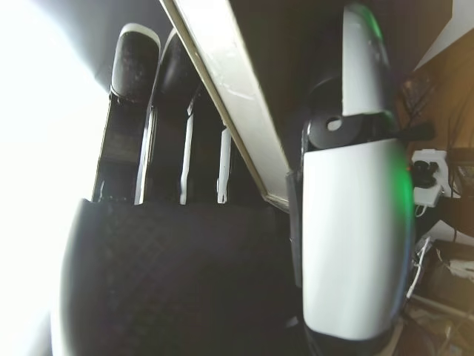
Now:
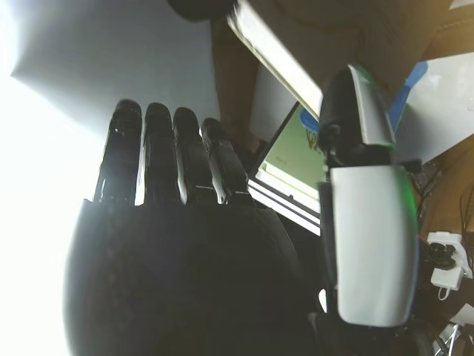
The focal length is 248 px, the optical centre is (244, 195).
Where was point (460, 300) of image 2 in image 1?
[434, 217]
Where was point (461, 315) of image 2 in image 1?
[433, 231]
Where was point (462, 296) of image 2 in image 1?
[437, 213]
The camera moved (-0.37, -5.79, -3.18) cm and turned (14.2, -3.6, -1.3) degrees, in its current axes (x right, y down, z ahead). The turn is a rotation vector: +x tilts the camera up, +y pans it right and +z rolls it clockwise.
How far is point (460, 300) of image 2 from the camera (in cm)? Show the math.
Match in image 1: (434, 217)
Lens distortion: too large to triangulate
Depth ≈ 80.0 cm
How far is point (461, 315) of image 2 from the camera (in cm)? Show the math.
Match in image 1: (433, 231)
Lens distortion: too large to triangulate
Depth ≈ 86.1 cm
